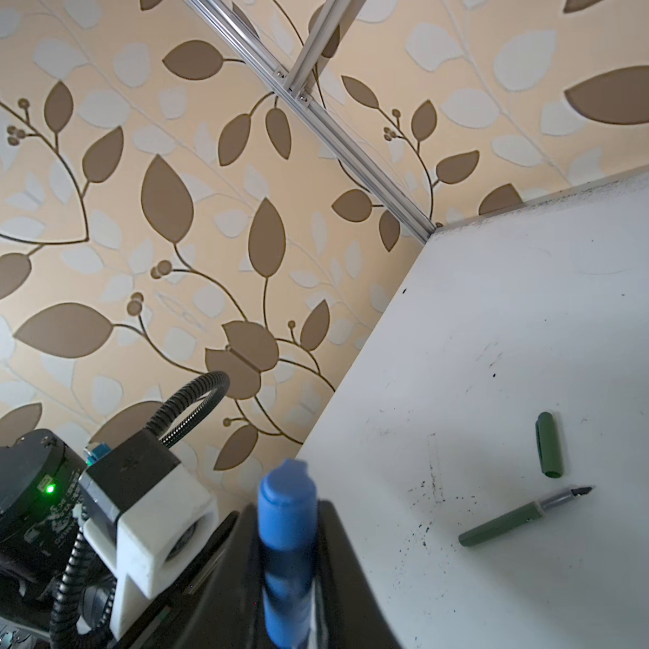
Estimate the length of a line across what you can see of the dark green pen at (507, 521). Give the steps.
True span ≈ 12.1 cm
Endpoints: (460, 543), (590, 485)
Span in pixels = √((590 − 460)² + (543 − 485)²) = 142 px
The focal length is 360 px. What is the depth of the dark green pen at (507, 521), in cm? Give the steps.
Distance from the camera = focal length × true span ÷ span in pixels = 360 × 12.1 ÷ 142 = 30.7 cm
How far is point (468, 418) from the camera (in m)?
0.437
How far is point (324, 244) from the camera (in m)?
0.806
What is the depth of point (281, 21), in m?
0.651
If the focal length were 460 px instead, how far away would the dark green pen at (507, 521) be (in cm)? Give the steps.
Distance from the camera = focal length × true span ÷ span in pixels = 460 × 12.1 ÷ 142 = 39.2 cm
